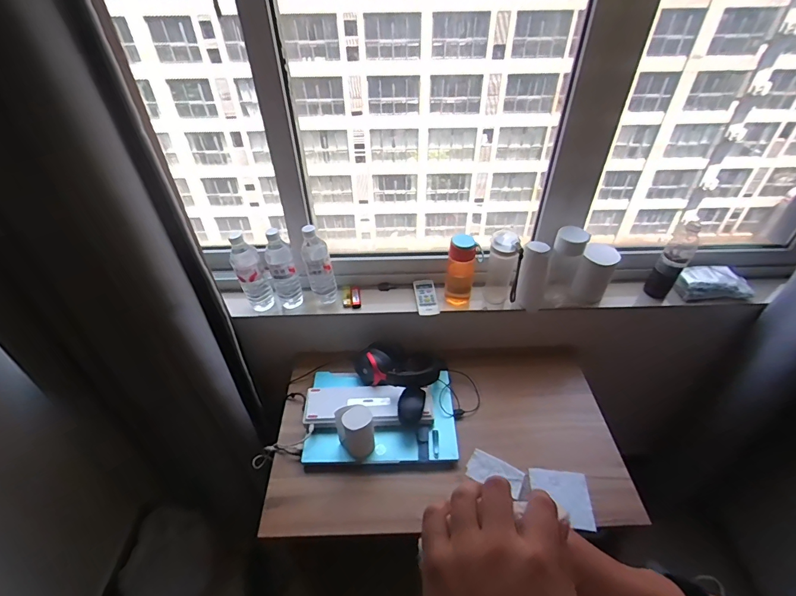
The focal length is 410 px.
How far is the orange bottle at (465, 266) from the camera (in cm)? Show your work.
Endpoints: (468, 235), (455, 307)
Actual span ~ 18.8 cm
Apparent span = sqrt((468 - 455)**2 + (307 - 235)**2) = 73 px
Depth = focal length * actual span / apparent span = 410 * 18.8 / 73 = 105.6 cm
